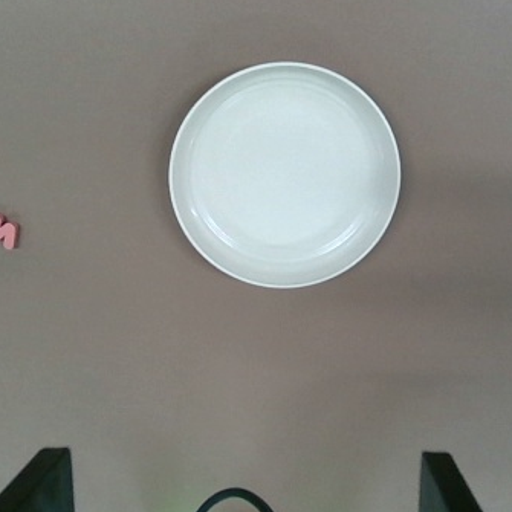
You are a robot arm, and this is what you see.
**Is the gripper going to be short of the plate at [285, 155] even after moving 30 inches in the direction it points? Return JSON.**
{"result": false}

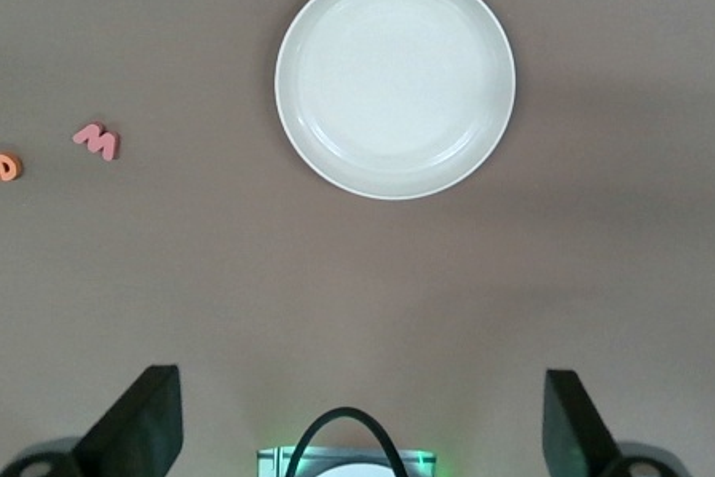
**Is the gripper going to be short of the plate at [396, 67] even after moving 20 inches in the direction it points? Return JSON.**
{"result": false}

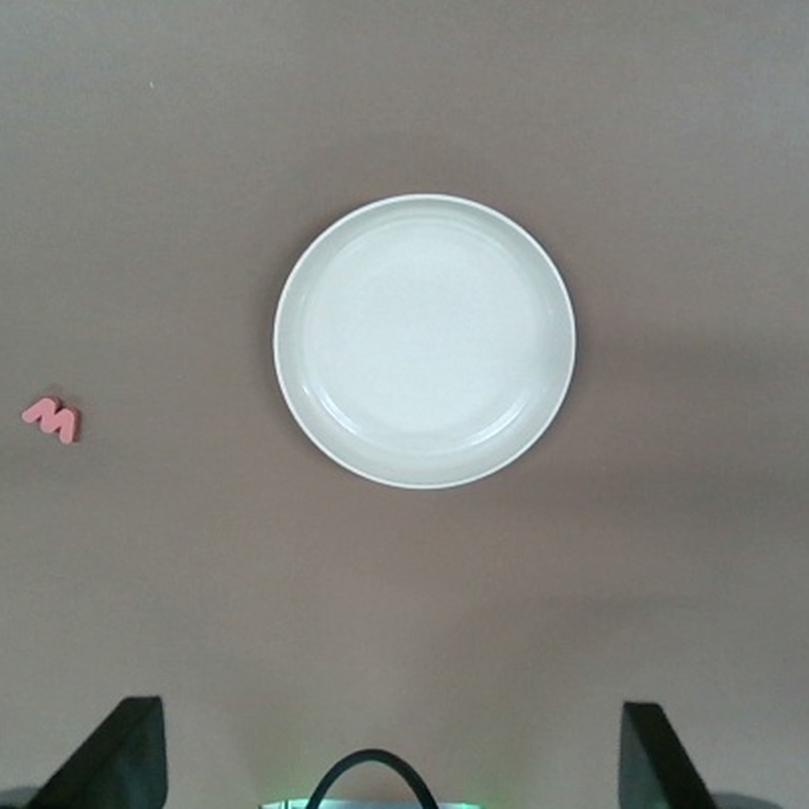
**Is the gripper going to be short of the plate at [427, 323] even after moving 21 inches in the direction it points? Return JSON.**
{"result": false}

